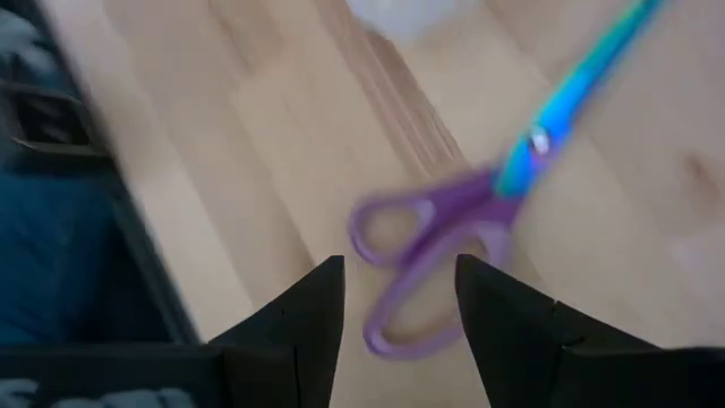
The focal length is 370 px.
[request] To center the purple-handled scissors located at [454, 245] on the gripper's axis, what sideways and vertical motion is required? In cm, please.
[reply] You'd move 3 centimetres to the right and 2 centimetres down.
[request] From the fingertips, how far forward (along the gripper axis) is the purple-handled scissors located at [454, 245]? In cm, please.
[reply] 6 centimetres ahead.
